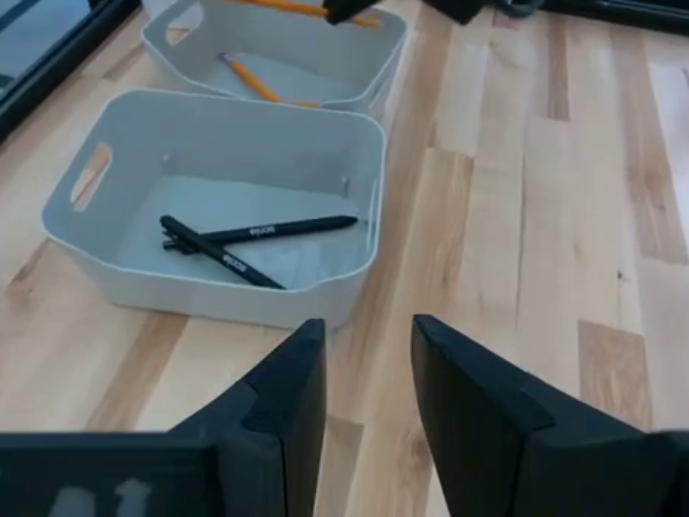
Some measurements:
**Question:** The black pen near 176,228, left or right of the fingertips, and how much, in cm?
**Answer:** 11.6 centimeters to the left.

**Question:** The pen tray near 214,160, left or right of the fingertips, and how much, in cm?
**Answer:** 9.7 centimeters to the left.

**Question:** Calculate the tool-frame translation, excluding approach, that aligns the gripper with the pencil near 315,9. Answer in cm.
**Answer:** 1.8 centimeters to the left, 11.1 centimeters up.

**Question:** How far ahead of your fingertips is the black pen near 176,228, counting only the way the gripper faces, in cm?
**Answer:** ~23.5 centimeters.

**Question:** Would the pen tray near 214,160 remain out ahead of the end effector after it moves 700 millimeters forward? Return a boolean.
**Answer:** False

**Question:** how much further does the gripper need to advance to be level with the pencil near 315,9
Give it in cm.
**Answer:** ~35.9 centimeters.

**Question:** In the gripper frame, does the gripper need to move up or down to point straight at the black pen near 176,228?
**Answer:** Down.

